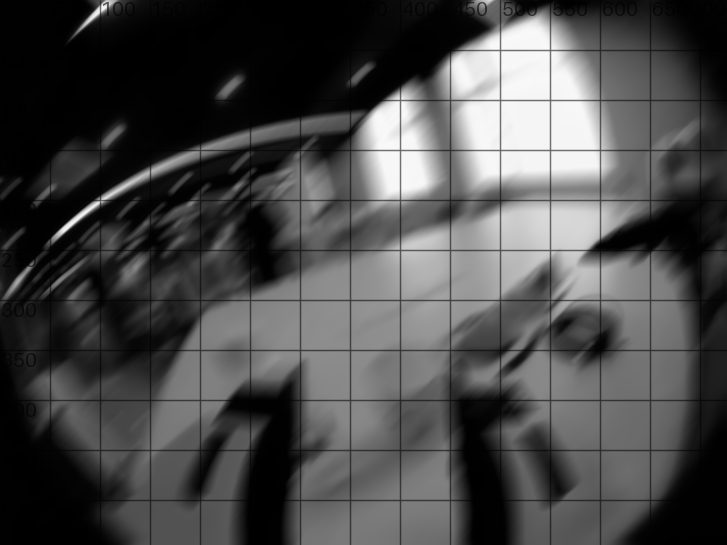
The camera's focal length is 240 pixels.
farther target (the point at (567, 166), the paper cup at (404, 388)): the point at (567, 166)
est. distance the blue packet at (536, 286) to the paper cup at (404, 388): 0.3 m
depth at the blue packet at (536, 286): 0.4 m
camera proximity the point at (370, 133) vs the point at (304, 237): the point at (304, 237)
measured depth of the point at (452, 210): 2.5 m
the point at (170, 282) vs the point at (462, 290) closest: the point at (462, 290)
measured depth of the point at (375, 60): 2.5 m
